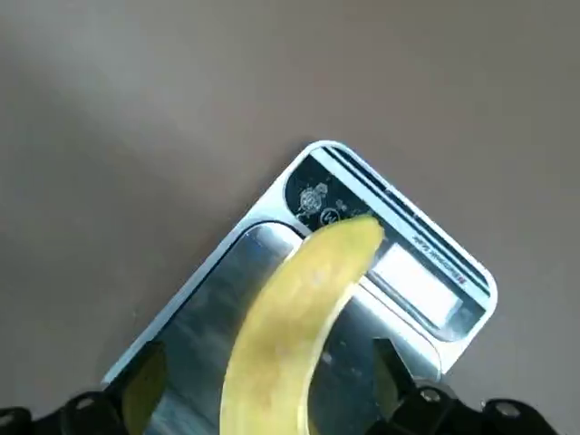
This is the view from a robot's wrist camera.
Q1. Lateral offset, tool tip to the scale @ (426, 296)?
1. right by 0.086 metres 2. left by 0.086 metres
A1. 1

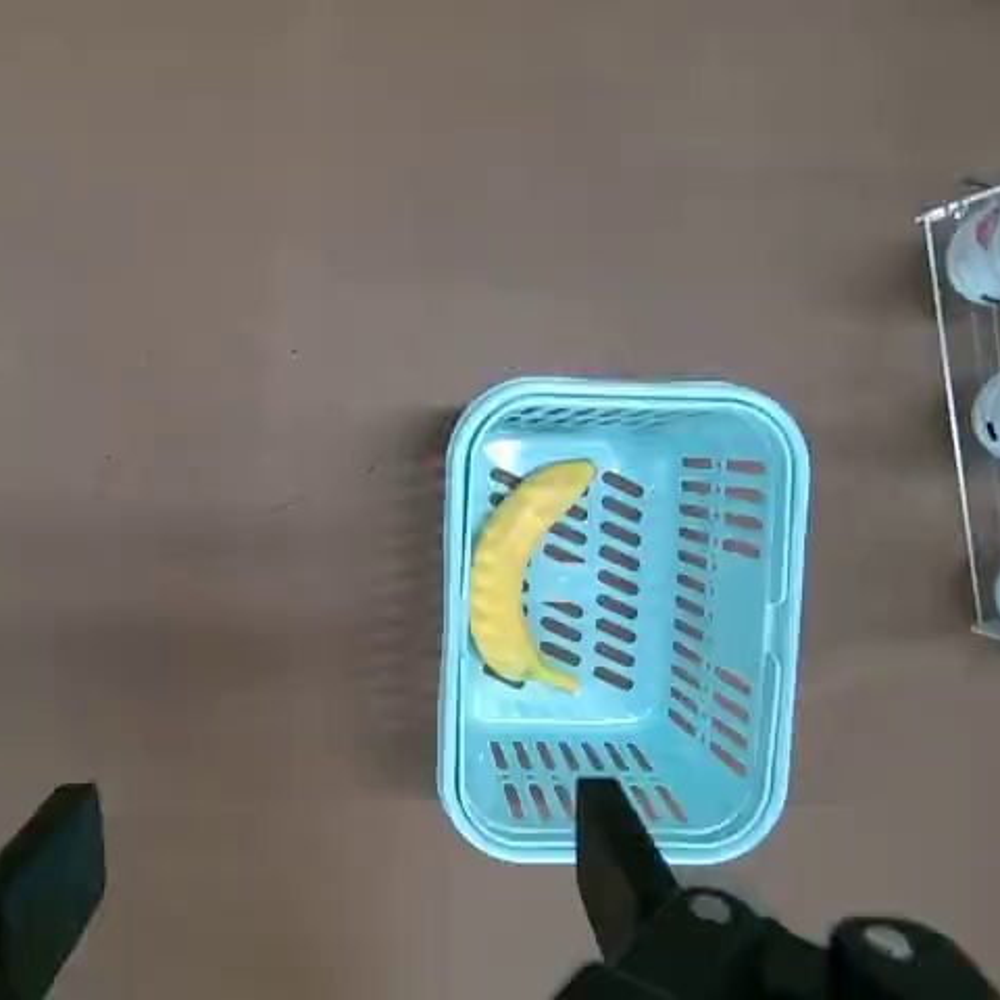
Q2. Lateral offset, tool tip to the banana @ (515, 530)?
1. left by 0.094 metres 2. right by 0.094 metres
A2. 2

